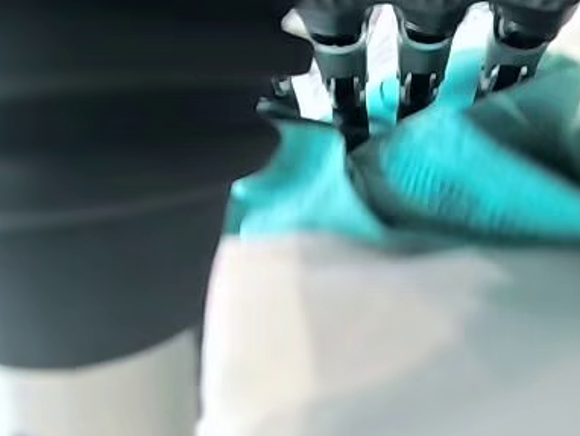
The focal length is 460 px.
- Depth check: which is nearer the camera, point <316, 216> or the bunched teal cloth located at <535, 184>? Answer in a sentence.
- Between point <316, 216> and the bunched teal cloth located at <535, 184>, the one more in the foreground is the bunched teal cloth located at <535, 184>.
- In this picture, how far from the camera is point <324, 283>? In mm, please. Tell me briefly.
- From the lens, point <324, 283> is about 127 millimetres away.
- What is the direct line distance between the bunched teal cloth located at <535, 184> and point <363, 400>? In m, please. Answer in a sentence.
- The 3D distance between the bunched teal cloth located at <535, 184> and point <363, 400> comes to 0.066 metres.
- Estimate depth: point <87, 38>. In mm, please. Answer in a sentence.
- Seen from the camera, point <87, 38> lies at a depth of 48 millimetres.
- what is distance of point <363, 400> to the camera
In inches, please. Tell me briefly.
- From the lens, point <363, 400> is about 4.2 inches away.
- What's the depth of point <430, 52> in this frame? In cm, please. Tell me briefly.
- Looking through the camera, point <430, 52> is about 13.5 centimetres away.
